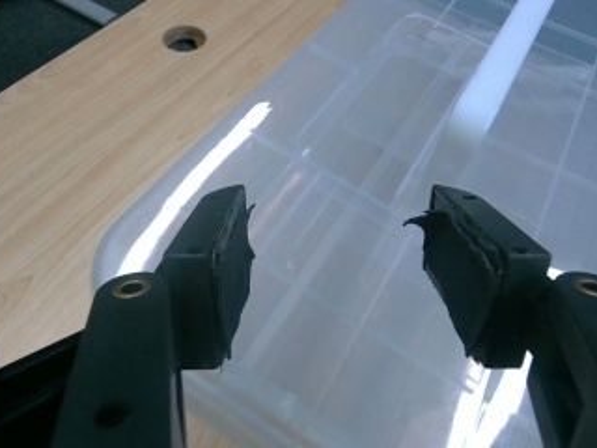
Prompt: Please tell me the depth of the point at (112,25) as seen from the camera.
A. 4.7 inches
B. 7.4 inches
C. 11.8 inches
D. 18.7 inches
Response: D

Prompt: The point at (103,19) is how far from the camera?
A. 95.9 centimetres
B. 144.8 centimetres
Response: B

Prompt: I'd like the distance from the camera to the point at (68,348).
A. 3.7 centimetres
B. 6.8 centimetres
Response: B

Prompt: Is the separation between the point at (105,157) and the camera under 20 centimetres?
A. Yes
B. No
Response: B

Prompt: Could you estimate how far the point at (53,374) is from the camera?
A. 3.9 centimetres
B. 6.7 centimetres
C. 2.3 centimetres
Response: B

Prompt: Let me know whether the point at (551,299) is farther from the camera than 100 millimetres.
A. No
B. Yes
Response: A

